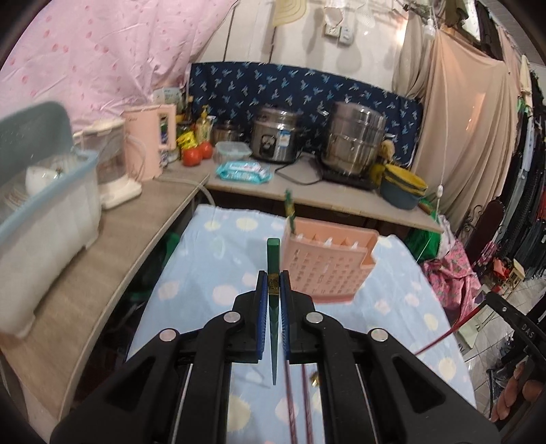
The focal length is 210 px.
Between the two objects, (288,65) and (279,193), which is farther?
(288,65)

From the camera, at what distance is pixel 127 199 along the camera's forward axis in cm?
47.7

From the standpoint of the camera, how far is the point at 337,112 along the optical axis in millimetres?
801

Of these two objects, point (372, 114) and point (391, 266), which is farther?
point (372, 114)

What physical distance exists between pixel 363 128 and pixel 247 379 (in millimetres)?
922

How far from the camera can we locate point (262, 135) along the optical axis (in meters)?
0.90

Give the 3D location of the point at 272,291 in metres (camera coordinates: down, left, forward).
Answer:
(0.041, 0.001, 0.119)

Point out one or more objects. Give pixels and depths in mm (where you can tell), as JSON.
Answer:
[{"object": "green chopstick", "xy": [273, 259], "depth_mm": 116}, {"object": "kitchen counter", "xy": [341, 201], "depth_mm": 768}, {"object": "small gold spoon", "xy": [314, 382]}, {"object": "blue spotted tablecloth", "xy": [211, 259], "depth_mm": 431}]

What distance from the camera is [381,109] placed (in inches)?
39.69

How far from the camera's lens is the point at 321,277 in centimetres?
35.4

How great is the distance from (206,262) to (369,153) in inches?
31.99

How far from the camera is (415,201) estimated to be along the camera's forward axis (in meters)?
0.80

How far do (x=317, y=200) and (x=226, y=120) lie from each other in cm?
71.4

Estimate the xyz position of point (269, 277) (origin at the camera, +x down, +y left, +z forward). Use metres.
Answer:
(0.033, 0.003, 0.119)

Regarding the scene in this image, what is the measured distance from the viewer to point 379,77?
38.97 inches

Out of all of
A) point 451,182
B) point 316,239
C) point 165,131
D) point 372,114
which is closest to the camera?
point 316,239

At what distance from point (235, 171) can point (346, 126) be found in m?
0.51

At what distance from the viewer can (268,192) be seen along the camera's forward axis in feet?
2.35
